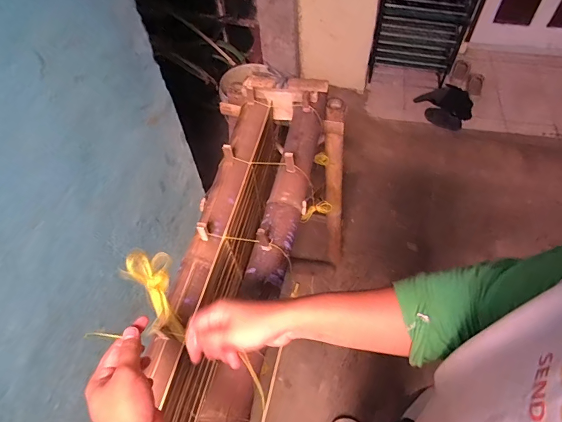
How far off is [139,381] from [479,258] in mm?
1613

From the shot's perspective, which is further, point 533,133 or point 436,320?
point 533,133

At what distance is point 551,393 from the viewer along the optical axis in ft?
0.725

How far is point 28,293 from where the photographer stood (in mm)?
721

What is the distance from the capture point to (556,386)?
0.220 meters

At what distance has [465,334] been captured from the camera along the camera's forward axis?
16.03 inches

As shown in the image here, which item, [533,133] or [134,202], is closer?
[134,202]

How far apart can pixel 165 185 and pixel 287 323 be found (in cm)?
76.0

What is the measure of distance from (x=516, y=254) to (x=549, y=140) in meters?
0.774

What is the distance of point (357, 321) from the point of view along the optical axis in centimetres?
45.5

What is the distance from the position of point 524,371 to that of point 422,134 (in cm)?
195.2

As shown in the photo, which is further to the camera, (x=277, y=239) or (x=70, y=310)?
(x=70, y=310)

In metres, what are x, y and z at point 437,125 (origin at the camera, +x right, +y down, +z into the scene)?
(0.906, -0.495, 2.064)

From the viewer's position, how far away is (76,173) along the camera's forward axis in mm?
780

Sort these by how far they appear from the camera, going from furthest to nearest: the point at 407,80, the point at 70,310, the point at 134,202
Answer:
the point at 407,80
the point at 134,202
the point at 70,310

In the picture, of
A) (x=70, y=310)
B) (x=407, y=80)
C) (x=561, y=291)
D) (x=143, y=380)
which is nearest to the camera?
(x=561, y=291)

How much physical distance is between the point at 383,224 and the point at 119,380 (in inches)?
58.90

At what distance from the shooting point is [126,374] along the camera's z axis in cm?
41.4

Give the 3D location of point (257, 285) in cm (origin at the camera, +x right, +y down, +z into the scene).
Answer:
(-3.9, 13.2, 66.7)

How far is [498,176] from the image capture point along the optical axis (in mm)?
1823

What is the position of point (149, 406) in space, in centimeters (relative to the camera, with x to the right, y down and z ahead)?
(-13.8, 20.7, 41.0)

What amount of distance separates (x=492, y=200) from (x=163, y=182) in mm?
1554

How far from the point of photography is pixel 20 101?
62.6cm
